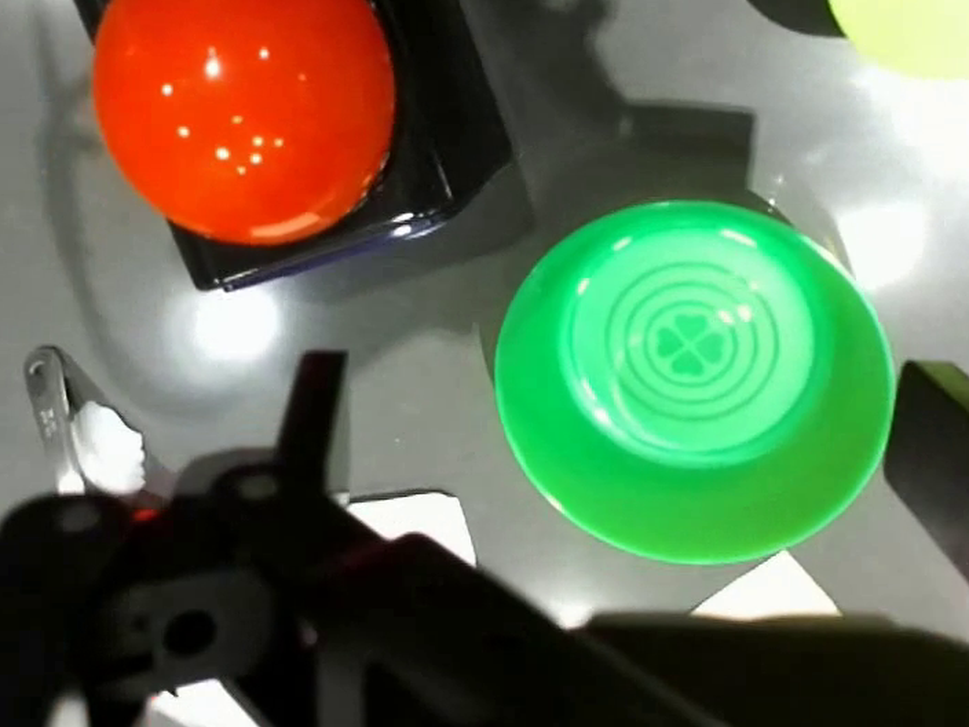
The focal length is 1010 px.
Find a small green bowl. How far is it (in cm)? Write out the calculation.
Position in the image: (691, 362)
Opposite edges: (695, 201), (695, 562)
Size in the image = 562 - 201 = 361 px
Real size ≈ 11.8 cm
Distance = focal length * real size / size in the image = 1010 * 11.8 / 361 = 33.0 cm
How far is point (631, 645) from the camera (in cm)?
9.2
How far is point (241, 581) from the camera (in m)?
0.11
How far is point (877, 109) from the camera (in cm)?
31.8
